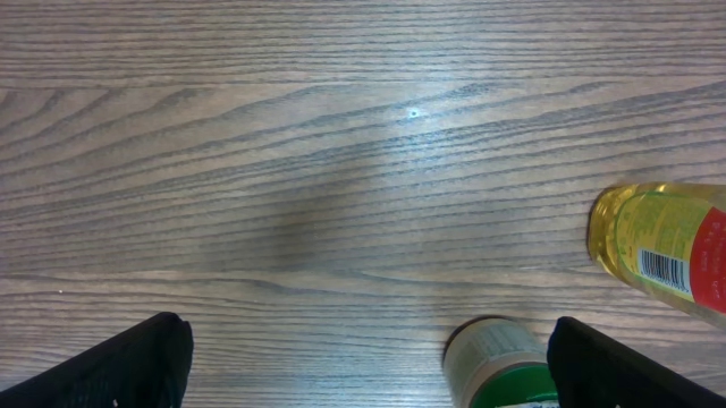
### Suppose the bottle at (665, 245) stays put and the gripper edges left from the camera's view. Does the gap between them shrink?
no

### In a per-half count of items, which half's total, left or right, does the carton at (506, 365) add to?
right

